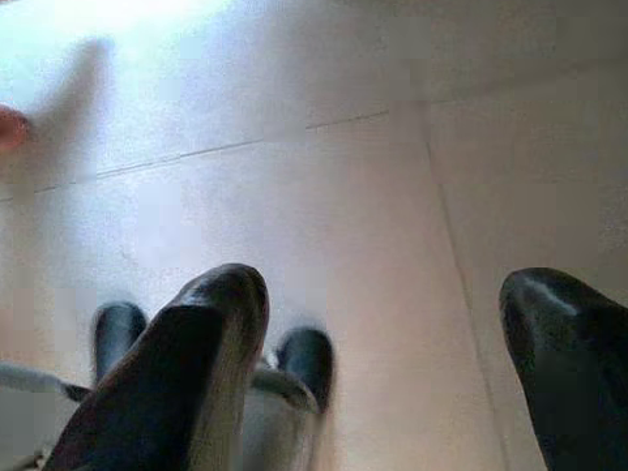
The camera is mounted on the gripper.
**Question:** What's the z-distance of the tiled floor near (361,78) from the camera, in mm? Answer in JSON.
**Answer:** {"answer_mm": 643}

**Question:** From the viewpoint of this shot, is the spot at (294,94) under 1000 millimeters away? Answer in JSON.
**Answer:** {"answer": true}

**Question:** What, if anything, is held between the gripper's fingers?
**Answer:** Nothing is held between the gripper's fingers.

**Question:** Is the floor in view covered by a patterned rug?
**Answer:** No, the floor in view is bare and pale, with thin lines running across it.

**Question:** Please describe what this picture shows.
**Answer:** Two dark gripper fingers are spread open above a pale tiled floor, with two dark rounded shapes and some grey parts at the lower left, and a small reddish object at the left edge.

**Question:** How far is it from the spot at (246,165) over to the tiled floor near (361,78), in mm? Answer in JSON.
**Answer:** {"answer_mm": 175}

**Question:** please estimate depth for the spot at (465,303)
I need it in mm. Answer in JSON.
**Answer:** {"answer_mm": 624}

